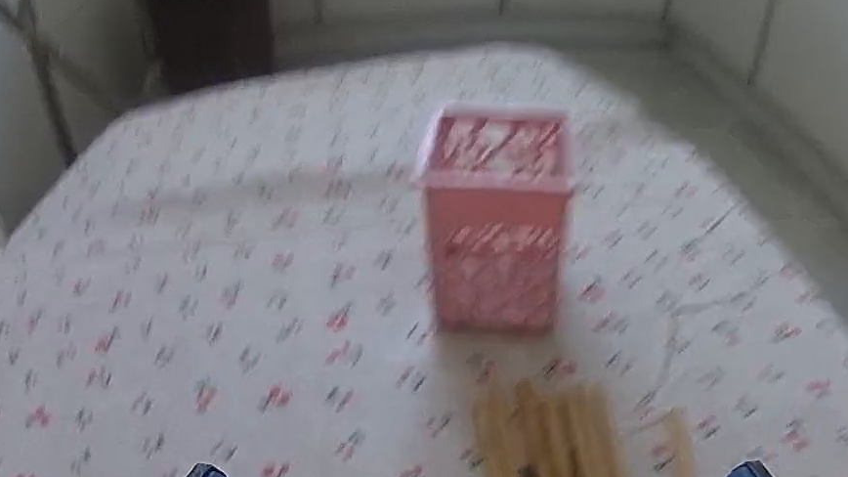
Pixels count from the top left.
width across the pink perforated holder ... 67 mm.
longest side of the pink perforated holder ... 119 mm.
distance camera to the dark bin ... 834 mm.
